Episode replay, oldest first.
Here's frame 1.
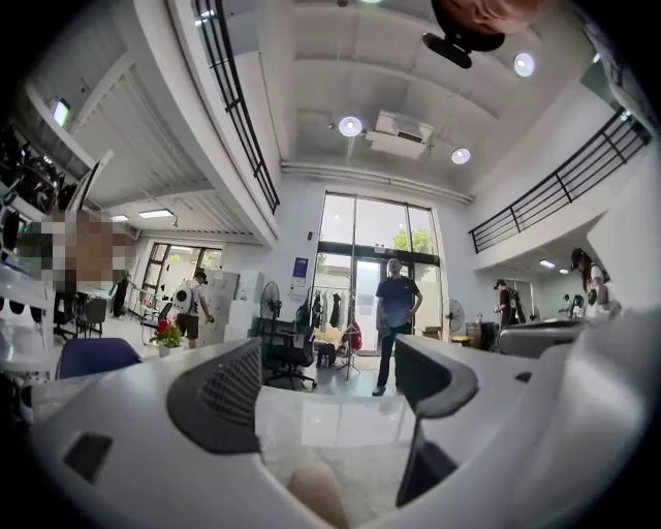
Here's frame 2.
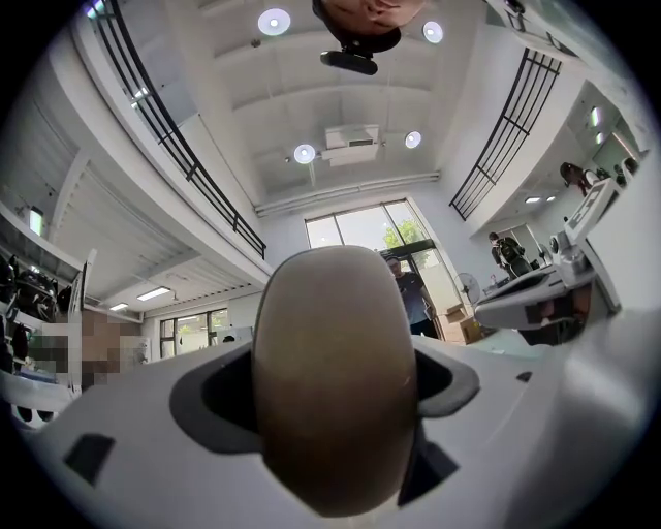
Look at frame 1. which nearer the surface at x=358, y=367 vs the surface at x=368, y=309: the surface at x=358, y=367
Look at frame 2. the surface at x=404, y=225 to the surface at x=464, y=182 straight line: 2.6 m
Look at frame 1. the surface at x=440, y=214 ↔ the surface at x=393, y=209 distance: 1.6 m
